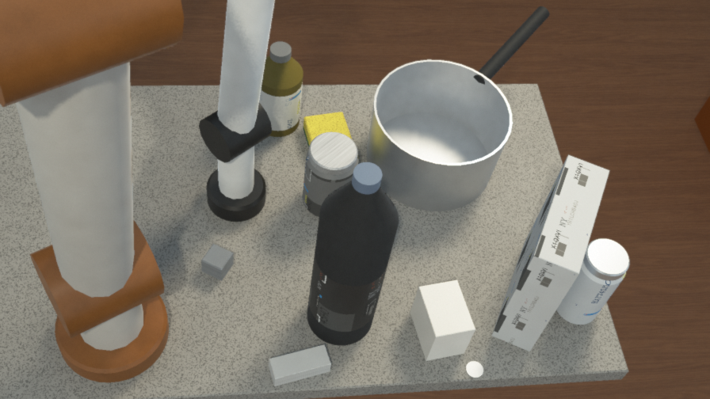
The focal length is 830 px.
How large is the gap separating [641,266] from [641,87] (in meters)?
0.67

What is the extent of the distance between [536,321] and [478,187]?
242mm

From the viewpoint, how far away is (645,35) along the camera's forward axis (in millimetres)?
2736

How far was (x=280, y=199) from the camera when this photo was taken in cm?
120.8

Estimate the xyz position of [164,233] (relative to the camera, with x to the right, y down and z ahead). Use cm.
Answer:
(-26.4, 4.8, 115.4)

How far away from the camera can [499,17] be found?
271.1 centimetres

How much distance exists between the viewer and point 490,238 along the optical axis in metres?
1.21

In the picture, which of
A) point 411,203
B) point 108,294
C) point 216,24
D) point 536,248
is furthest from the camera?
point 216,24

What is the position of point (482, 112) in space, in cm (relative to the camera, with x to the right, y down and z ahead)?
(19.6, -13.3, 127.8)

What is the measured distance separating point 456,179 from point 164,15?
723 millimetres

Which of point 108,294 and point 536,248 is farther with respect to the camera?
point 536,248

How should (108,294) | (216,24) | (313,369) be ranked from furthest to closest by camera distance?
(216,24)
(313,369)
(108,294)

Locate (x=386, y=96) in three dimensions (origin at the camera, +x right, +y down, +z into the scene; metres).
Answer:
(0.047, -0.156, 1.254)

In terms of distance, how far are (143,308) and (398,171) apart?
0.40 m

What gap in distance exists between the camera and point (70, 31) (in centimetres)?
46.2

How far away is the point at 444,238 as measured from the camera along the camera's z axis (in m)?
1.20

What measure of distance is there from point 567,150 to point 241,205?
1477mm

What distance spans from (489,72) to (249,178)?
0.40m

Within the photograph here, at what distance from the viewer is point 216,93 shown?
1.32m

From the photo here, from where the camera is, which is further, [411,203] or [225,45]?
[411,203]

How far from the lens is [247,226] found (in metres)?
1.18

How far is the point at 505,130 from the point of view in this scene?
120.8cm
